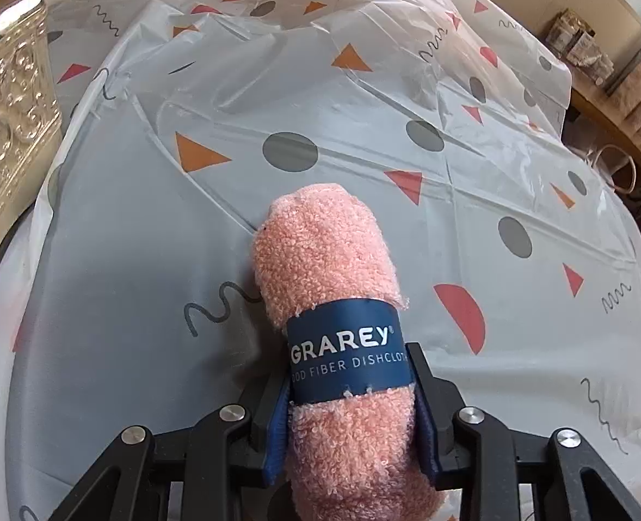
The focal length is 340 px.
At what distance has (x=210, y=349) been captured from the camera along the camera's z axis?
118 mm

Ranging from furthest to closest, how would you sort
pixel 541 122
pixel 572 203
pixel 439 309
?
pixel 541 122 → pixel 572 203 → pixel 439 309

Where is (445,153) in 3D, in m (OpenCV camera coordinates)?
(0.087, -0.076, 0.214)

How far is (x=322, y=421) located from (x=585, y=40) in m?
1.27

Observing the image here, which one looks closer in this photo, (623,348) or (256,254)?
(256,254)

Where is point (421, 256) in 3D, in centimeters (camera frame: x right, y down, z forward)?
(5.1, -0.2, 16.4)

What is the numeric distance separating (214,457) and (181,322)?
66 mm

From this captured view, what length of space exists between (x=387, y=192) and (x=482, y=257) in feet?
0.22

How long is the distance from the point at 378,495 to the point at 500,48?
0.62 meters

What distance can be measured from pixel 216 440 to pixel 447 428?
0.06m

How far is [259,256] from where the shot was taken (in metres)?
0.11

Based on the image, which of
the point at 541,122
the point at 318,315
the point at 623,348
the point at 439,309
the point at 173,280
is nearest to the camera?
the point at 318,315

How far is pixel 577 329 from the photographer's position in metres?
0.17

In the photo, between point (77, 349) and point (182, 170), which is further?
point (182, 170)

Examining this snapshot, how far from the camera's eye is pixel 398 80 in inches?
9.23

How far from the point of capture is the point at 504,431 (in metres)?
0.07

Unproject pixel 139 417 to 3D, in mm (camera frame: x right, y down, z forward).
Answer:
(-66, 55, 97)

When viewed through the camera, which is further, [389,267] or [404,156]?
[404,156]

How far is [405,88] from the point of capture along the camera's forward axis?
23.6cm

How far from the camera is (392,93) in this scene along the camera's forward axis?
230 millimetres

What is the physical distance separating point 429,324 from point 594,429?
5.50 inches

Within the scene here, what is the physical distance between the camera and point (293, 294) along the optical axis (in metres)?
0.10

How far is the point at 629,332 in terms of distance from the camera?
18.4 centimetres
